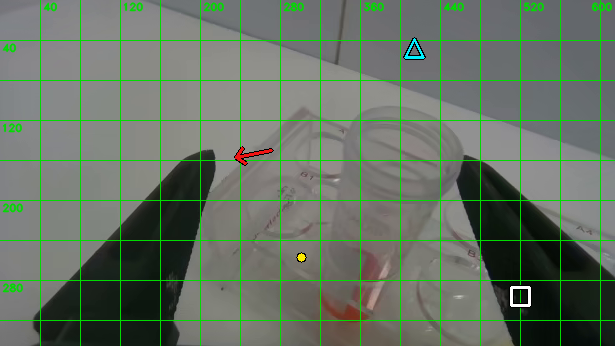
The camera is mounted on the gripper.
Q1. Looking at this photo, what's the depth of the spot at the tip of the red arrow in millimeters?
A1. 250mm

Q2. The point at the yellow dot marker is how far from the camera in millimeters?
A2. 191mm

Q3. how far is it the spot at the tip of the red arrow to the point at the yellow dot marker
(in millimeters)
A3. 100mm

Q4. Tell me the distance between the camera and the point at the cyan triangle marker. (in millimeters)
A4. 297mm

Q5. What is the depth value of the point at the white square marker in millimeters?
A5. 81mm

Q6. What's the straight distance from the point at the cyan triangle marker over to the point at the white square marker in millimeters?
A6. 264mm

